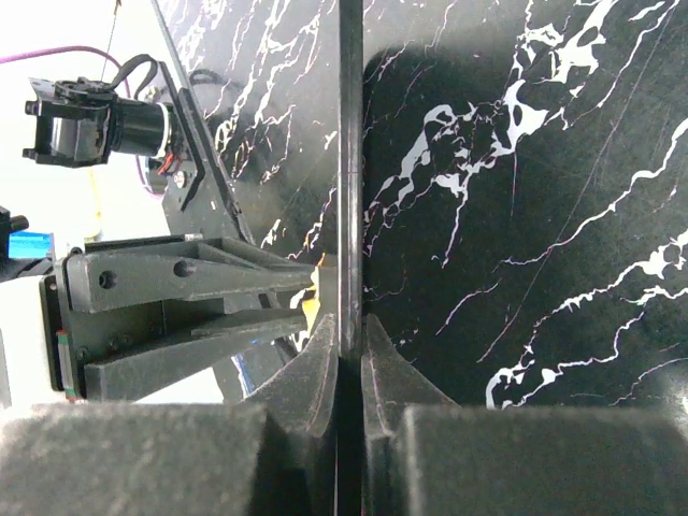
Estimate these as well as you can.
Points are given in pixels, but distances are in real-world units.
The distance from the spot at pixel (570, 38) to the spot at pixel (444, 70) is 7.0 centimetres.
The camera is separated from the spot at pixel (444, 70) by 26.0 centimetres.
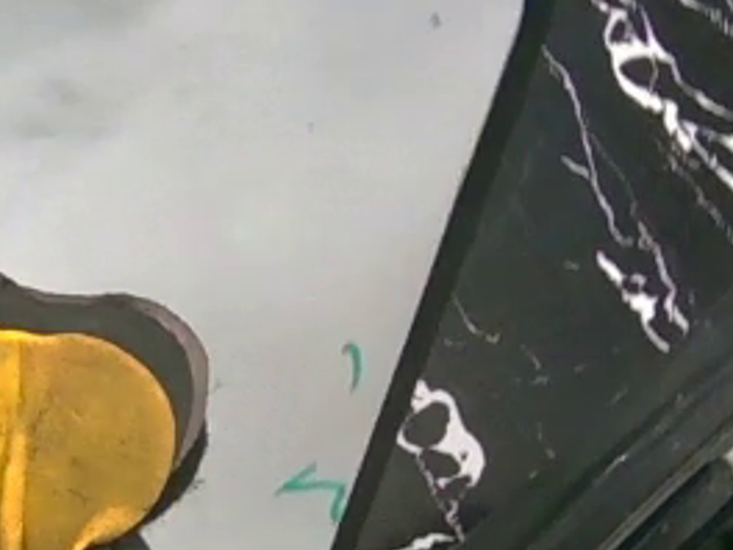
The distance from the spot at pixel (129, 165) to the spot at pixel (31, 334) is 6.7 centimetres.
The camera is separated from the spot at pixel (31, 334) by 11.8 centimetres.
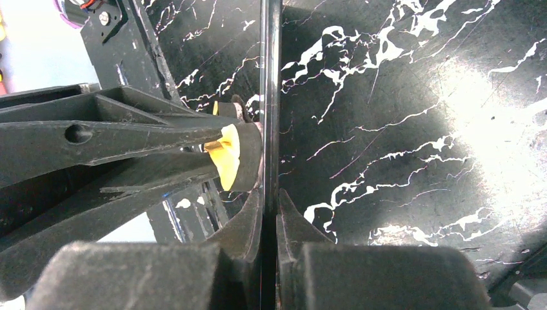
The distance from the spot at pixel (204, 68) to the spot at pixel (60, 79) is 35.8 centimetres.
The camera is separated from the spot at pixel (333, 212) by 28.0 centimetres.
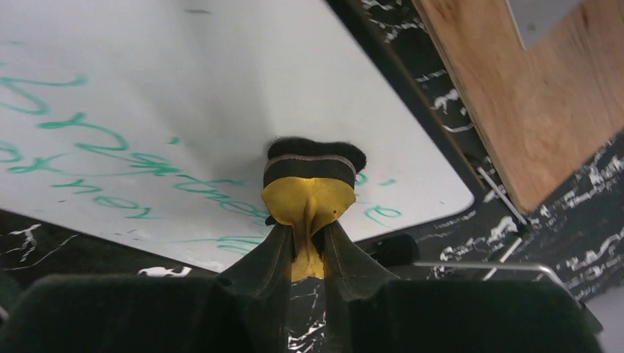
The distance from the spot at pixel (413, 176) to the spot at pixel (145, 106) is 11.1 centimetres.
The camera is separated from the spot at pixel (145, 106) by 11.0 centimetres.
